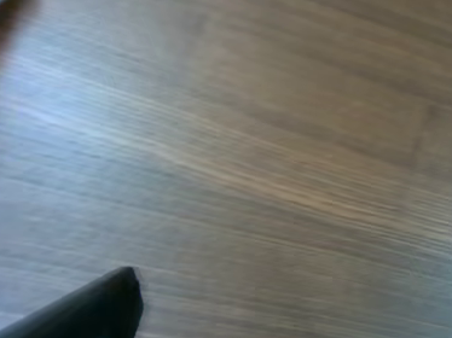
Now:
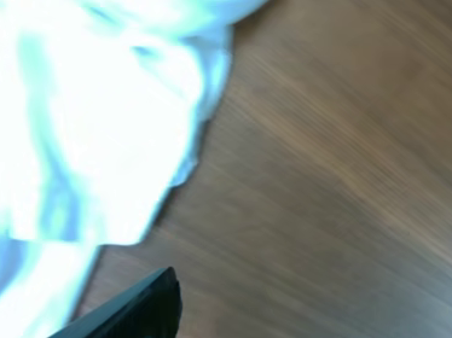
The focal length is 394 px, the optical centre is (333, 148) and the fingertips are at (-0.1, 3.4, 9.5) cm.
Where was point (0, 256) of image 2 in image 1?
out of view
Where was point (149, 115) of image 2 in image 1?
out of view
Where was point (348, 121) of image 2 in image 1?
[143, 92]
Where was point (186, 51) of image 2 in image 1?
out of view
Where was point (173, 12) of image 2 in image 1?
out of view
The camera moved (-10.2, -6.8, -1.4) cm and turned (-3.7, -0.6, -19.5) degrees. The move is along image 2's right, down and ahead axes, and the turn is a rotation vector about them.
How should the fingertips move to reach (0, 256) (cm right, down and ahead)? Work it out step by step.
Same point in image 1: out of view, so can't triangulate
Depth: about 17.4 cm
Right of the camera: about -14.9 cm
Down from the camera: about 4.9 cm
Offset = (right, down, depth) - fingertips = (-14.9, 4.9, 17.4) - (-0.1, 3.4, 9.5) = (-14.8, 1.5, 7.9) cm
Between the fingers? no
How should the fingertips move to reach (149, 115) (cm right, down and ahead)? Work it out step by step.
Same point in image 1: out of view, so can't triangulate
Depth: about 19.0 cm
Right of the camera = (x - centre x) * depth / focal length = (149 - 333) * 19.0 / 394 = -8.9 cm
Down from the camera = (y - centre y) * depth / focal length = (115 - 148) * 19.0 / 394 = -1.6 cm
Offset = (right, down, depth) - fingertips = (-8.9, -1.6, 19.0) - (-0.1, 3.4, 9.5) = (-8.8, -5.0, 9.5) cm
Between the fingers? no
